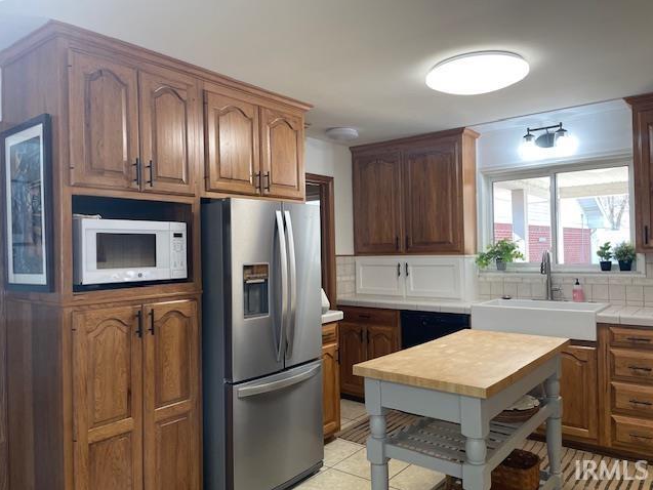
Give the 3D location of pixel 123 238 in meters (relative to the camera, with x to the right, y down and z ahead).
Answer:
(-0.94, -0.03, 2.24)

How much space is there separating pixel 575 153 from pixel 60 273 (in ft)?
11.9

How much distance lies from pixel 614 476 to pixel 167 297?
9.04ft

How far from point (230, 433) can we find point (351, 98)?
6.97ft

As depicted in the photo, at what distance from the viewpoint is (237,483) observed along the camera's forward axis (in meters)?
2.43

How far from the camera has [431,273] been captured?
425 centimetres

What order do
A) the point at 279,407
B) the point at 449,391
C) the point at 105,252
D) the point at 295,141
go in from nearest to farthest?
the point at 449,391 < the point at 105,252 < the point at 279,407 < the point at 295,141

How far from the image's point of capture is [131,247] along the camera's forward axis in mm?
2265

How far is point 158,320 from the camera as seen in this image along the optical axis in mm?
2296

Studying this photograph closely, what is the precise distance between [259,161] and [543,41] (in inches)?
63.7

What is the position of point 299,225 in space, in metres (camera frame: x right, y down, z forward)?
(-0.16, -0.12, 2.81)

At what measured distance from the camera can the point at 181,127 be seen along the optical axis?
245cm

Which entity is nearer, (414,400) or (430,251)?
(414,400)

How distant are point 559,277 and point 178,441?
3.05 meters

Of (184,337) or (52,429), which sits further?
(184,337)

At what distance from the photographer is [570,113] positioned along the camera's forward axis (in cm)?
368

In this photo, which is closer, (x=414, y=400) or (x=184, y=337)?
(x=414, y=400)

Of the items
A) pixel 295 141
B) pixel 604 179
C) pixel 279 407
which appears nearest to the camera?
pixel 279 407

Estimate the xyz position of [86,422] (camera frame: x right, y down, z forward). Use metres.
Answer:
(-1.01, 0.75, 2.02)

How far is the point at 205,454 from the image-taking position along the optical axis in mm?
2507

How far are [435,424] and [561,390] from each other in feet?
4.65

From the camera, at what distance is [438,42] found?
229 centimetres

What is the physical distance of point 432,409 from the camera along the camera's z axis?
6.06ft
